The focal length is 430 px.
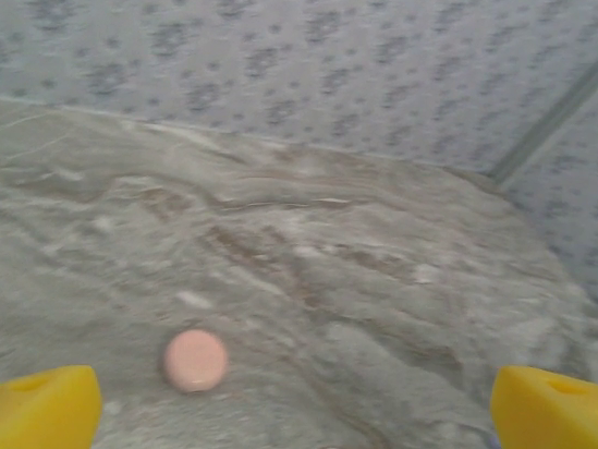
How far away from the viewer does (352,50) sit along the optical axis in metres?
0.571

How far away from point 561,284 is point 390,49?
0.474 metres

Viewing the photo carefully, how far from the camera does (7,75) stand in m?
0.445

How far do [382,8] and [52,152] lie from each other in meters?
0.422

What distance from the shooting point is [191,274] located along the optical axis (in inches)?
15.65

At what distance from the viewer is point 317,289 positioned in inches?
18.04

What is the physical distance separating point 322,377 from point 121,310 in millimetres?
186

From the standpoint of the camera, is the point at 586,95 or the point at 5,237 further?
the point at 586,95

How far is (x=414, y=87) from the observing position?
66.6cm

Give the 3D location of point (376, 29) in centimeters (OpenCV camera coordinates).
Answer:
(10.0, -25.2, 56.0)

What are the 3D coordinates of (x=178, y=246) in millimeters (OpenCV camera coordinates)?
(-118, 22, 413)

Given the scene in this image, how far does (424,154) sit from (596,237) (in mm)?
347

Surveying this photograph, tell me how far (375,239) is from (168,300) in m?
0.297

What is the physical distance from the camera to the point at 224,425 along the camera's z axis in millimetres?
319

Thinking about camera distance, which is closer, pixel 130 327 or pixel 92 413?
pixel 92 413

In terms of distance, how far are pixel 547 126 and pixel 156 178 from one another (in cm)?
76.5

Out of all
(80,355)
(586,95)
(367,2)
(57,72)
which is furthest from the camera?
(586,95)

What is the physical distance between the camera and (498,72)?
27.87 inches

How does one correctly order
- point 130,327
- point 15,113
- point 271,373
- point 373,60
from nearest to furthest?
point 130,327
point 271,373
point 15,113
point 373,60

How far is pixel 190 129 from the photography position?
0.548m

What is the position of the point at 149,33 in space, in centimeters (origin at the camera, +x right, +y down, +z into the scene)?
(-16.4, -20.9, 46.1)

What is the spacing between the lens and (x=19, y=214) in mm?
357
